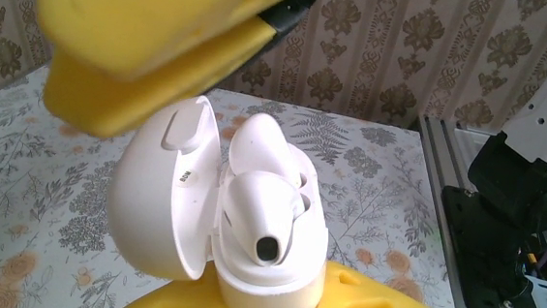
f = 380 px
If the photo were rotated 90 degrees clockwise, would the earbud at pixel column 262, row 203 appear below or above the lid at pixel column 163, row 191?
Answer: Below.
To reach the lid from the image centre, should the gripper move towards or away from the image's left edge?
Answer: Towards.
